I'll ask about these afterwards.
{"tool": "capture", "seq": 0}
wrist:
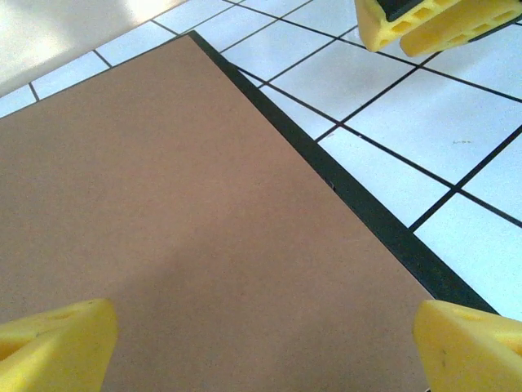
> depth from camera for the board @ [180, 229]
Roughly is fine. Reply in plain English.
About 23cm from the camera.
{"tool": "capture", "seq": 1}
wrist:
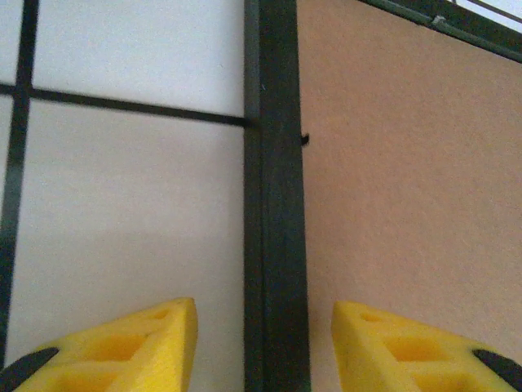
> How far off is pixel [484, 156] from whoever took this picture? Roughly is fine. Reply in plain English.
About 17cm.
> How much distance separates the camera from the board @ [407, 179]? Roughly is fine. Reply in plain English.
Looks like 14cm.
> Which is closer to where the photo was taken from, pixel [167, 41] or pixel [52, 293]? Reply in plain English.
That's pixel [52, 293].
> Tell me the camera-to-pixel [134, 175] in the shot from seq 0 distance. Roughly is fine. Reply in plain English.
27cm.
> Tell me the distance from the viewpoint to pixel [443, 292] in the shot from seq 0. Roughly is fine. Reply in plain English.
Close to 16cm.
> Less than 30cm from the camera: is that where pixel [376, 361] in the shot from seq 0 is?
Yes
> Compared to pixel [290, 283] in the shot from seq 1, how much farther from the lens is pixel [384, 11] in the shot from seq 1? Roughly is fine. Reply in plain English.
6cm behind.
